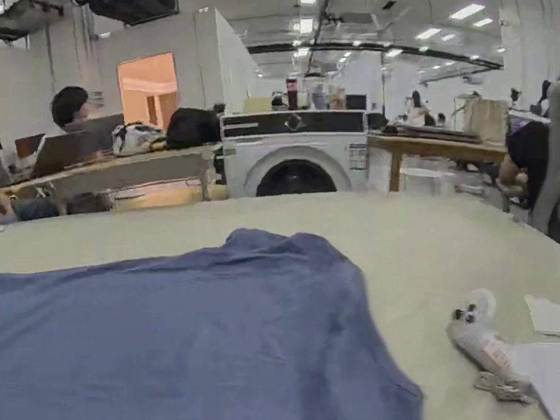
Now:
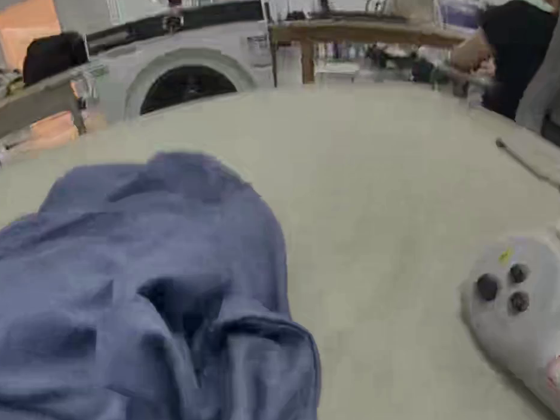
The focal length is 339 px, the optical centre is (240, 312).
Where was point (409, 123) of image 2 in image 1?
[457, 232]
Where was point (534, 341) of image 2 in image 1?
[476, 336]
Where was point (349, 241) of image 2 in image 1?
[397, 295]
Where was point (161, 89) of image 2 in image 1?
[273, 173]
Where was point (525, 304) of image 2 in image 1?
[472, 319]
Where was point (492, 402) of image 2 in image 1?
[454, 362]
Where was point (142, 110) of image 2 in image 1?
[258, 189]
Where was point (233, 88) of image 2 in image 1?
[333, 185]
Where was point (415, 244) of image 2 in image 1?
[433, 300]
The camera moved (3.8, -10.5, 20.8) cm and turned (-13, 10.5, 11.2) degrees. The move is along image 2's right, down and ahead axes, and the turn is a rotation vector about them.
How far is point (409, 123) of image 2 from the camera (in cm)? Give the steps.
Same point in image 1: (457, 232)
Lens distortion: too large to triangulate
Depth by eye ≈ 45.0 cm
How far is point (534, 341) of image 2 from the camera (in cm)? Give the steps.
Same point in image 1: (476, 336)
Lens distortion: too large to triangulate
Depth by eye ≈ 12.6 cm
